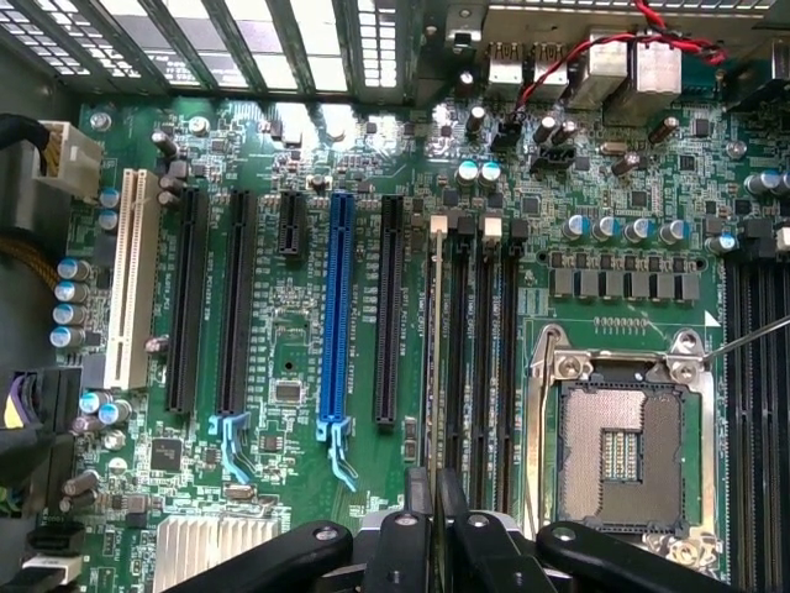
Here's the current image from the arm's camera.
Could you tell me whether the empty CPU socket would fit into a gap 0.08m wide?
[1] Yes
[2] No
[1]
